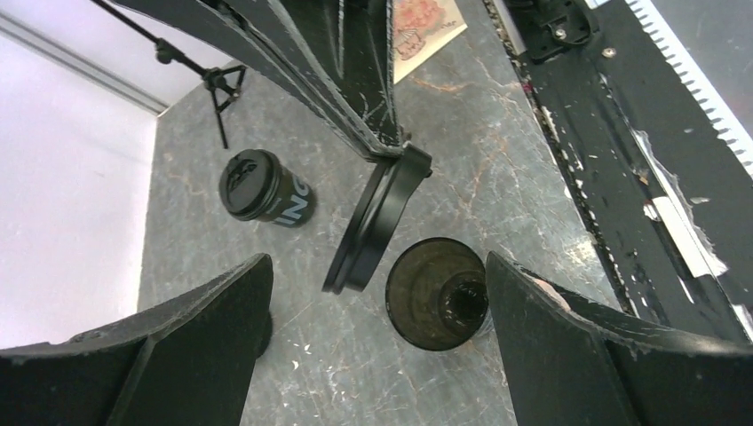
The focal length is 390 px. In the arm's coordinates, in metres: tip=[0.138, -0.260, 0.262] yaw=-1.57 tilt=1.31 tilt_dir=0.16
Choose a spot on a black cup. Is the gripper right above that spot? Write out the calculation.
Black cup: pixel (265, 194)
Spot straight below the gripper: (528, 320)
Gap right in the picture ≈ -0.244 m
Gap up in the picture ≈ 0.146 m
Picture right, in the arm's axes = (cos(yaw), sin(yaw)) = (cos(-1.57), sin(-1.57)) = (0.001, -1.000)
Picture up, in the arm's axes = (-sin(yaw), cos(yaw)) = (1.000, 0.001)
Move = gap right × picture right + gap up × picture up = -0.244 × (0.001, -1.000) + 0.146 × (1.000, 0.001) = (0.146, 0.244) m
Target = tip + move = (0.138, -0.260) + (0.146, 0.244) = (0.284, -0.016) m
Length of the move = √(0.146² + 0.244²) = 0.284 m
Lined up (within 0.02 m)? 0.284 ≥ 0.02, so no
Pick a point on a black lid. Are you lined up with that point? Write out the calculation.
Black lid: pixel (247, 177)
Spot straight below the gripper: (528, 320)
Gap right in the picture ≈ -0.269 m
Gap up in the picture ≈ 0.173 m
Picture right, in the arm's axes = (cos(yaw), sin(yaw)) = (cos(-1.57), sin(-1.57)) = (0.001, -1.000)
Picture up, in the arm's axes = (-sin(yaw), cos(yaw)) = (1.000, 0.001)
Move = gap right × picture right + gap up × picture up = -0.269 × (0.001, -1.000) + 0.173 × (1.000, 0.001) = (0.173, 0.269) m
Target = tip + move = (0.138, -0.260) + (0.173, 0.269) = (0.311, 0.009) m
Length of the move = √(0.173² + 0.269²) = 0.320 m
Lined up (within 0.02 m)? 0.320 ≥ 0.02, so no
